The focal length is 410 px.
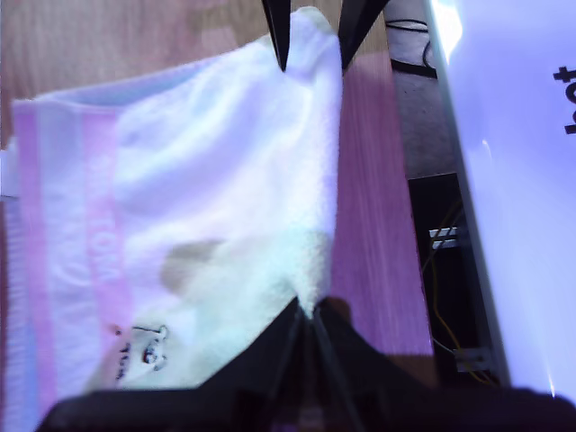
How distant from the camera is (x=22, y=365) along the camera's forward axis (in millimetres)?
243

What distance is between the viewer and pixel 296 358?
0.352 feet

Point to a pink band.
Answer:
(99, 225)

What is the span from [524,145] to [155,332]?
0.784 ft

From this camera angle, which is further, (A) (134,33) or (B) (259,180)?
(A) (134,33)

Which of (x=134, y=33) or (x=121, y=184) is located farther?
(x=134, y=33)

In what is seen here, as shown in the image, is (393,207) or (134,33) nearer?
(393,207)

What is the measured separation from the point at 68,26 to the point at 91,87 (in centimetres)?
7.7

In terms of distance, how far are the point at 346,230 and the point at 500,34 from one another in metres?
0.158

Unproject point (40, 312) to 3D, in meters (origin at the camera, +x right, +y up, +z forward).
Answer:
(-0.153, -0.055, 0.247)

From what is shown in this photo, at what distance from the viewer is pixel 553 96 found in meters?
0.239

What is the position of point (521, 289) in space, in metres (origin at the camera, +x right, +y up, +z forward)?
(0.122, -0.037, 0.220)

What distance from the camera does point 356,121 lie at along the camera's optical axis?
26.3 cm

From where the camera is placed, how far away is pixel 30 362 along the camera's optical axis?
0.242 metres

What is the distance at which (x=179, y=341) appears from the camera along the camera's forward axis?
230 millimetres

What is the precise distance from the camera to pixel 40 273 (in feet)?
0.828

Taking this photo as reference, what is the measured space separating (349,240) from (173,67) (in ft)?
0.587

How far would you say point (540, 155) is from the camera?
23.3 centimetres
